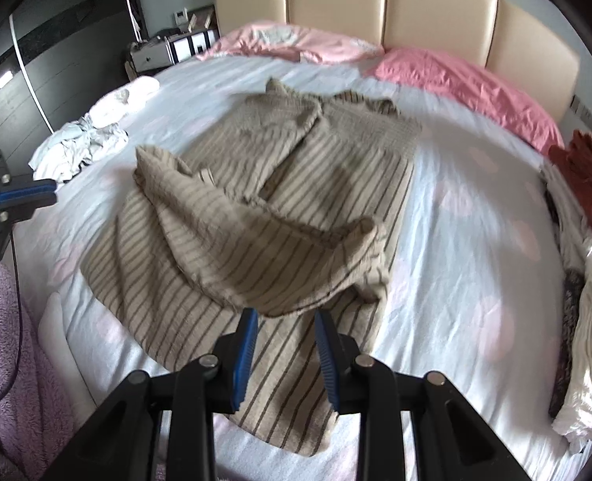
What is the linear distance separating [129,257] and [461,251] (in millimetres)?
386

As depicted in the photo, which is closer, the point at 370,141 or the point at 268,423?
the point at 268,423

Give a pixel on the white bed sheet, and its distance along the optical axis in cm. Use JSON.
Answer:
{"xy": [466, 205], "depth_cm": 28.7}

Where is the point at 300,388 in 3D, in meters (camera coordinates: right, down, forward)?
(0.005, 0.116, 0.170)

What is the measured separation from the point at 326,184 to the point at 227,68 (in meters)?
0.70

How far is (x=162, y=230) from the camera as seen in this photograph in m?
0.24

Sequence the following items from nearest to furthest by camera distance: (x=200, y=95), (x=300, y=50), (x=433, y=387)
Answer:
1. (x=433, y=387)
2. (x=200, y=95)
3. (x=300, y=50)

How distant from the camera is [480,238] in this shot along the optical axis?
25.4 centimetres

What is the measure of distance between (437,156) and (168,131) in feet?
1.68

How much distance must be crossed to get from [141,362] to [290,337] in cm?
15.3

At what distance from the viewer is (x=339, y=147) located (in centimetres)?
32.6

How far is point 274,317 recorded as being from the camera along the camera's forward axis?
0.19 m

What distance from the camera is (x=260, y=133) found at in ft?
1.10

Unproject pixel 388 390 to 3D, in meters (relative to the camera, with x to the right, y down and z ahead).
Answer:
(0.029, 0.045, 0.061)

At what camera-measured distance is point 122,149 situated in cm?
41.3

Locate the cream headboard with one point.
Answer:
(427, 16)

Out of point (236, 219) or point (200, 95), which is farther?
point (200, 95)

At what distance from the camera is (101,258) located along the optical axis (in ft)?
0.80

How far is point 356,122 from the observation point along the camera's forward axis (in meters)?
0.37
